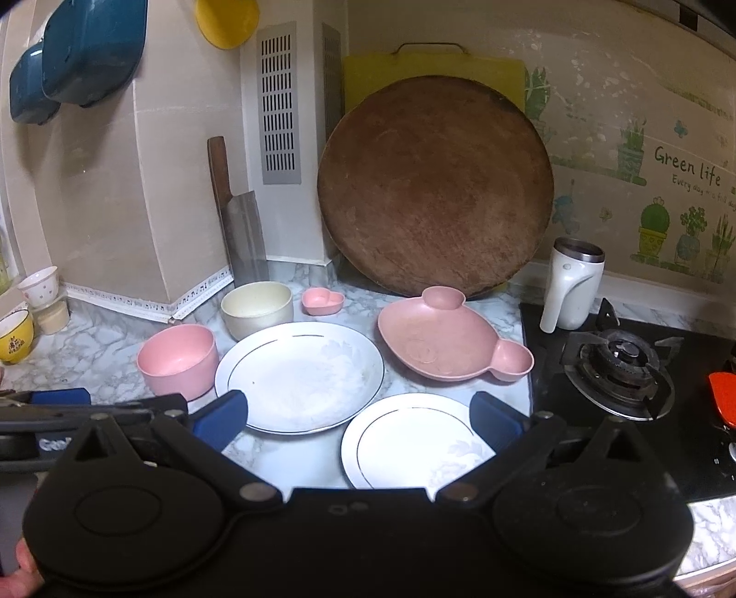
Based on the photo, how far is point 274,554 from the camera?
41 millimetres

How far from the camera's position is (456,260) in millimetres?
564

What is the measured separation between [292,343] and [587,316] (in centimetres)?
51.2

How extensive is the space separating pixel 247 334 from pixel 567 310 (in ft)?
1.624

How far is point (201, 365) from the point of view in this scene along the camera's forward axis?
1.251ft

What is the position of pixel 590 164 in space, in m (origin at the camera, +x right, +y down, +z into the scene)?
(0.447, -0.288, 0.506)

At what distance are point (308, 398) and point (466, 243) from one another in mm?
355

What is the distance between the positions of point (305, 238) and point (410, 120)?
0.947ft

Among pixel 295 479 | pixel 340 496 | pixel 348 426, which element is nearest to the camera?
pixel 340 496

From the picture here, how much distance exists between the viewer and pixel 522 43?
434 mm

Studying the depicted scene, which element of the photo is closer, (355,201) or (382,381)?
(382,381)

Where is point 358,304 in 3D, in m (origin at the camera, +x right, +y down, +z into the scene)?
(-0.002, -0.016, 0.612)

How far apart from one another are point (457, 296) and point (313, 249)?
10.85 inches

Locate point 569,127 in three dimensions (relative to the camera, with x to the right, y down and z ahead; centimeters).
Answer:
(39.6, -35.1, 48.8)

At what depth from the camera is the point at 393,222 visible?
550 mm

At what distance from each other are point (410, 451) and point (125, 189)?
19.91 inches

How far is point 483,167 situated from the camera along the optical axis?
0.468 meters

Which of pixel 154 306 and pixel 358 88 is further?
pixel 358 88

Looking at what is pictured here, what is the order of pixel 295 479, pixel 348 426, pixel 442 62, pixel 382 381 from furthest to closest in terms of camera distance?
1. pixel 442 62
2. pixel 382 381
3. pixel 348 426
4. pixel 295 479

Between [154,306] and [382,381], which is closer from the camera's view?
[382,381]

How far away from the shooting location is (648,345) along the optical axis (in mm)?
385

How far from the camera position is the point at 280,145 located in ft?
1.788

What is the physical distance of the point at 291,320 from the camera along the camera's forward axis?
1.737 feet
